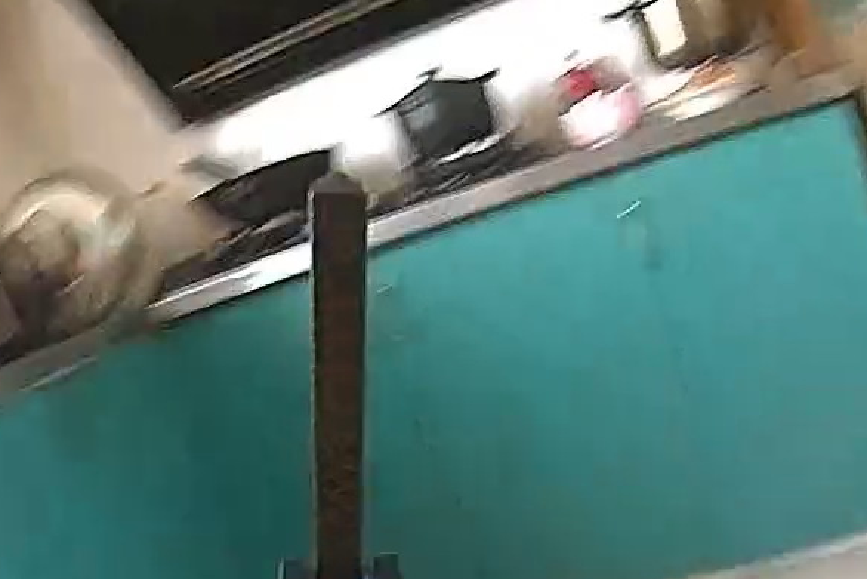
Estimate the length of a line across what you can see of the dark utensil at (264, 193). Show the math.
Real size ≈ 23.1 cm
Edge pixels: (211, 210), (325, 175)
Size in pixels = √((325 − 211)² + (210 − 175)²) = 119 px
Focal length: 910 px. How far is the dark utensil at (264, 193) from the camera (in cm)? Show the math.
Depth = focal length × real size ÷ size in pixels = 910 × 23.1 ÷ 119 = 176.6 cm
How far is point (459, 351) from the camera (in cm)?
150.2
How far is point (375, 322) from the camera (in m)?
1.53
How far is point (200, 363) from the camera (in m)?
1.66
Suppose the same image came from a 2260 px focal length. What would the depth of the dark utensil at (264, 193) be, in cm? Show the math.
Depth = focal length × real size ÷ size in pixels = 2260 × 23.1 ÷ 119 = 438.7 cm
